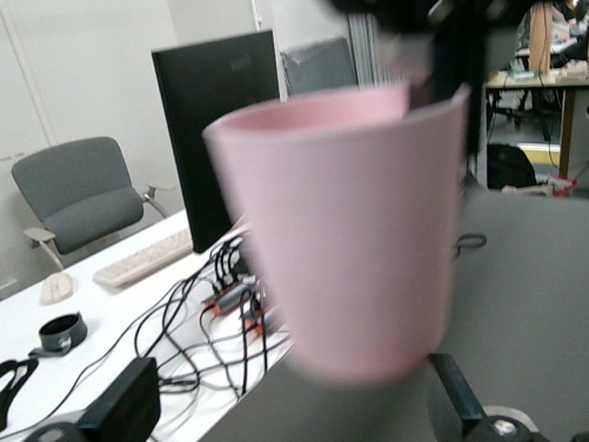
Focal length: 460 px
Does the cup at (348, 242) appear on the left or right relative to the tool tip?
right
Which direction along the image's vertical axis must the gripper shift to point at the cup at (348, 242)?
up
Depth reading at the cup at (348, 242) (cm)?
15.6 cm
